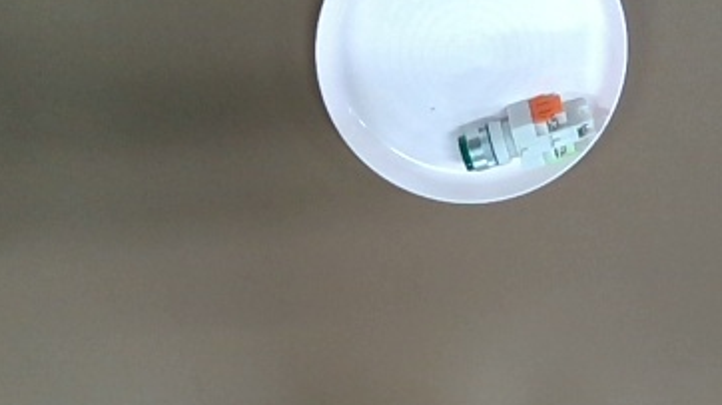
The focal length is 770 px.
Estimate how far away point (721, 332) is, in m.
0.609
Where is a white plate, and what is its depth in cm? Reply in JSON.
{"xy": [473, 6], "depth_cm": 45.4}
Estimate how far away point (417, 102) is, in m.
0.487
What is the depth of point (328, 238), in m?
0.548
